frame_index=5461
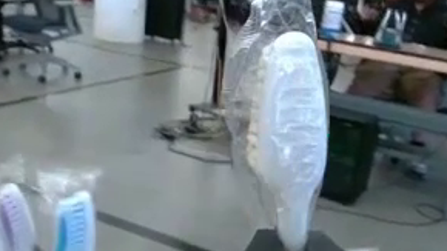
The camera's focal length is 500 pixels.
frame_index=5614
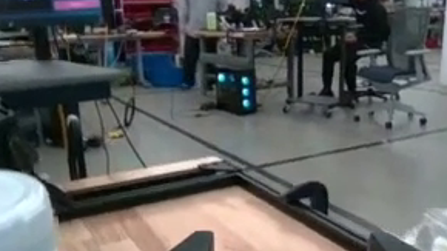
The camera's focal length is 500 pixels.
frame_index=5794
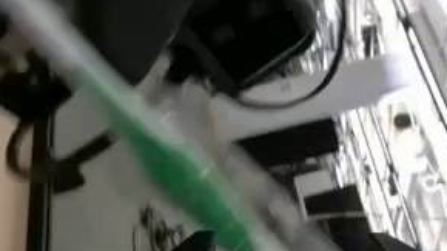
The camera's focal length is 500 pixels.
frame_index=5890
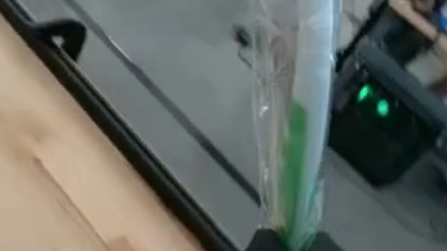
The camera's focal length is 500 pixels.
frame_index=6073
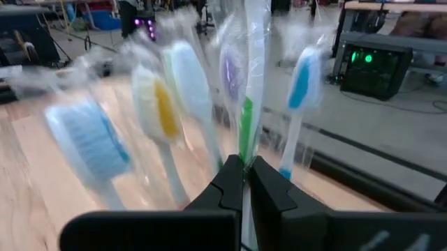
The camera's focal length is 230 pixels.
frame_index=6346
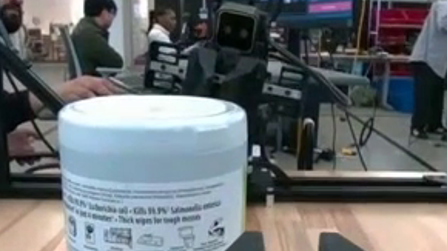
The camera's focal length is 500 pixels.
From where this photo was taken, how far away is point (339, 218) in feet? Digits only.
2.3
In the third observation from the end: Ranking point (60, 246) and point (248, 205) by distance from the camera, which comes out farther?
point (248, 205)
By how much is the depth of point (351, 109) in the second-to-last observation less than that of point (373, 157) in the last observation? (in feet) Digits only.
6.8
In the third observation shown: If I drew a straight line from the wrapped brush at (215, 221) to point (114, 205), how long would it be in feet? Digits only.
10.2
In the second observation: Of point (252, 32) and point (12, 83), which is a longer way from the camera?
point (252, 32)
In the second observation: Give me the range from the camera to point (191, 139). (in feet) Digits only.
14.5
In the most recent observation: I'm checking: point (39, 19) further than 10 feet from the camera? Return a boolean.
true
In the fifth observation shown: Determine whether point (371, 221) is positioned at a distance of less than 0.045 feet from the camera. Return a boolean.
false
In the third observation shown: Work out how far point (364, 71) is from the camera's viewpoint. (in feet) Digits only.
19.2
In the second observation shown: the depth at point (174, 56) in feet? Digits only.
21.0
